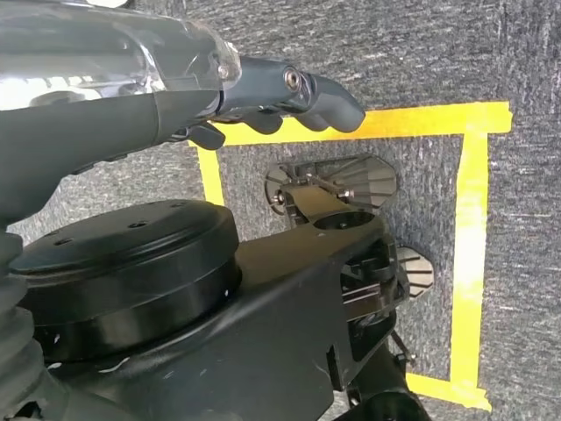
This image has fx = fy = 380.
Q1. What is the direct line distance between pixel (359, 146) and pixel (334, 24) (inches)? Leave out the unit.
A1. 7.0

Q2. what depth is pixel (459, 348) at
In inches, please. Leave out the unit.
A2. 23.6

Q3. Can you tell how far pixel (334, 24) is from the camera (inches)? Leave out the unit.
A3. 21.4

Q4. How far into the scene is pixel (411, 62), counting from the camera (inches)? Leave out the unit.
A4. 20.6

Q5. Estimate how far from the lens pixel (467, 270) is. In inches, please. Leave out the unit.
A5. 22.4

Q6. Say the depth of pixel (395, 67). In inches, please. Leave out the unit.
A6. 20.9

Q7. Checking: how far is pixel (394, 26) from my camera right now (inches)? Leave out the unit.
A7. 20.5

